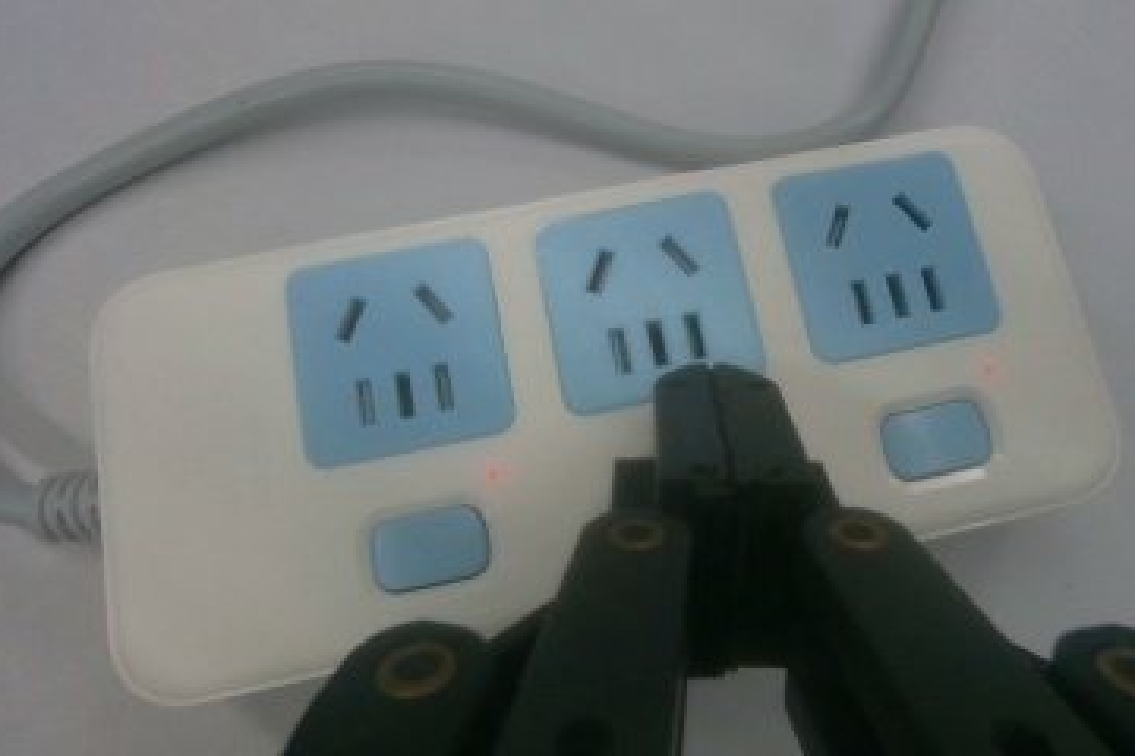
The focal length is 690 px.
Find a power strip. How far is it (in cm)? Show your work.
Pixel: (373, 392)
Endpoints: (105, 503), (1073, 296)
Apparent span = √((1073 − 105)² + (503 − 296)²) = 990 px
Real span ≈ 16.2 cm
Distance from the camera = focal length × real span ÷ apparent span = 690 × 16.2 ÷ 990 = 11.3 cm
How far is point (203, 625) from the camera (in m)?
0.10
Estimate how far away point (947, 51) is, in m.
0.16
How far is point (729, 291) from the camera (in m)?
0.12
